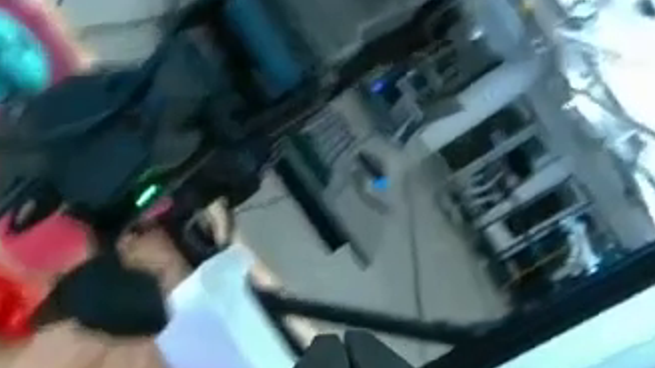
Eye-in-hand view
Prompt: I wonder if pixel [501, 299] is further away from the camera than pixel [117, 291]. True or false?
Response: true

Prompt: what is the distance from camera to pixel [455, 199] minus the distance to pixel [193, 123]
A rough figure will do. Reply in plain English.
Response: By about 500 cm.

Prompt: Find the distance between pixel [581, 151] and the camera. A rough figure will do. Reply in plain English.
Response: Close to 498 cm.

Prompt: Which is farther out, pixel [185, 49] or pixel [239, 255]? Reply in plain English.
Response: Pixel [239, 255] is farther.

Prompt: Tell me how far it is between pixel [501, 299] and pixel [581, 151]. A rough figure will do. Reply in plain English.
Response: Around 129 cm.

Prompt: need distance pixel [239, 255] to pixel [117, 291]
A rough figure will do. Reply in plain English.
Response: That's roughly 33 cm.

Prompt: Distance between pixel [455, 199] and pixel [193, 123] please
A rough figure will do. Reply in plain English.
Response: Best guess: 513 cm.

